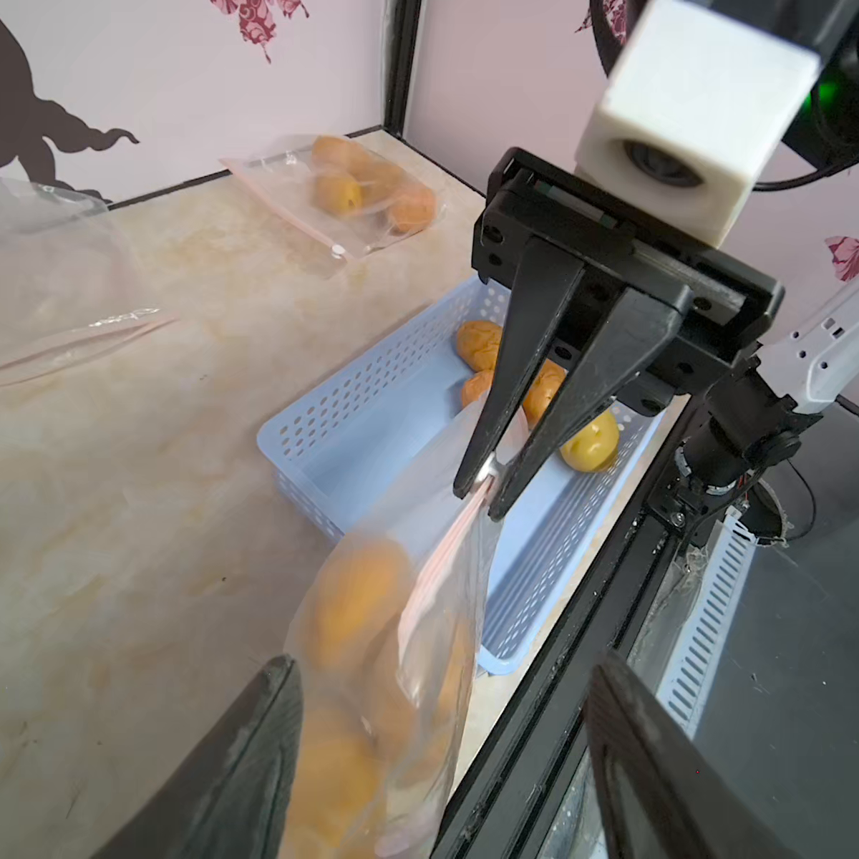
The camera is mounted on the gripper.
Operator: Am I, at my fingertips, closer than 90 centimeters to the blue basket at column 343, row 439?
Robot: yes
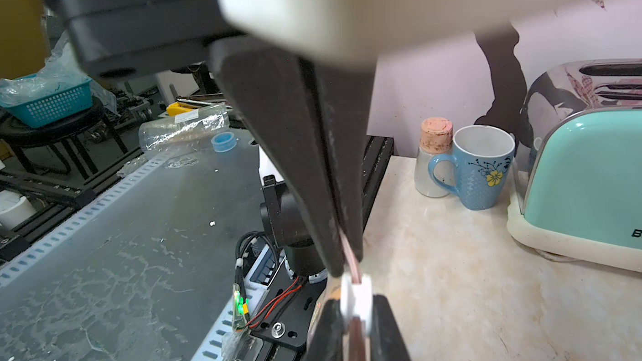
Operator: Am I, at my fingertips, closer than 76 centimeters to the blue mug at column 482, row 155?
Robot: yes
